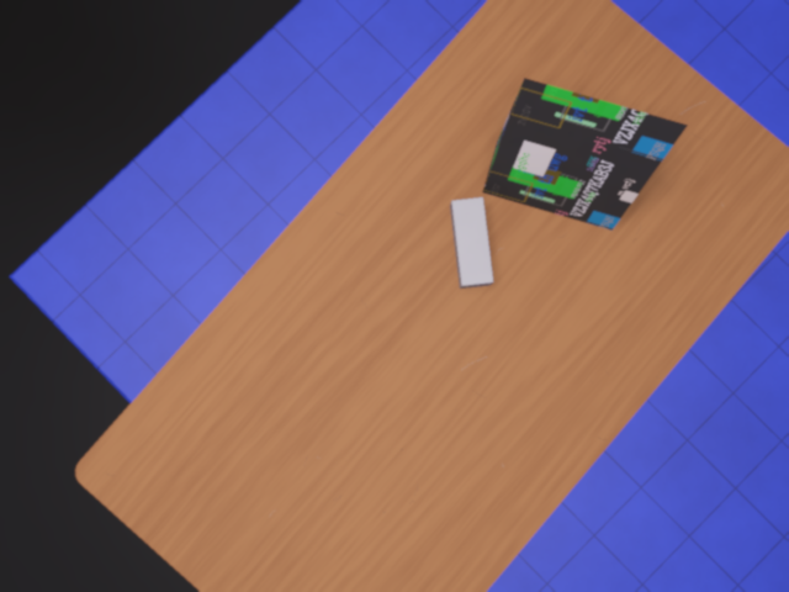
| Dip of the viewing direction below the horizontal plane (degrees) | 85 |
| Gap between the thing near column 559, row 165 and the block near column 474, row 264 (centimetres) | 0.7 |
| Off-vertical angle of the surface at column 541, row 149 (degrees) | 15 |
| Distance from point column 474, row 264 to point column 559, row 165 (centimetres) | 8.7 |
